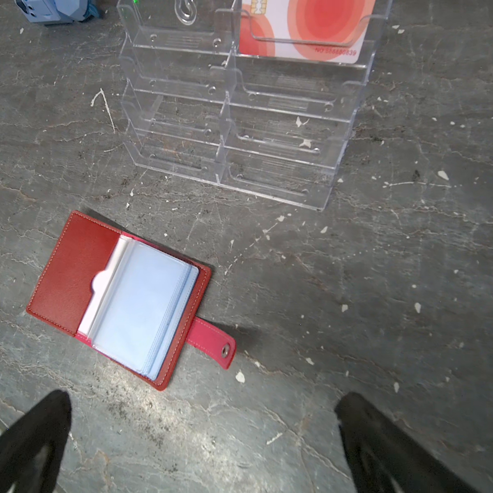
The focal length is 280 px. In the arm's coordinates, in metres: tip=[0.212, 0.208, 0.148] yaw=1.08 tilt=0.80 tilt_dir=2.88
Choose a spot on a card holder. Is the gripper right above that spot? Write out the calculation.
Card holder: at (101, 257)
Spot straight below the gripper: (242, 367)
Error right in the picture: about -0.133 m
Error up in the picture: about 0.093 m
Picture right, in the arm's axes = (cos(yaw), sin(yaw)) = (cos(1.08), sin(1.08)) = (0.471, 0.882)
Picture up, in the arm's axes = (-sin(yaw), cos(yaw)) = (-0.882, 0.471)
Move = error right * picture right + error up * picture up = -0.133 * (0.471, 0.882) + 0.093 * (-0.882, 0.471) = (-0.145, -0.074) m
Goal = tip + move = (0.212, 0.208) + (-0.145, -0.074) = (0.067, 0.134) m
Length of the move = sqrt((-0.145)^2 + (-0.074)^2) = 0.163 m
Lined up (within 0.02 m)? 0.163 >= 0.02, so no
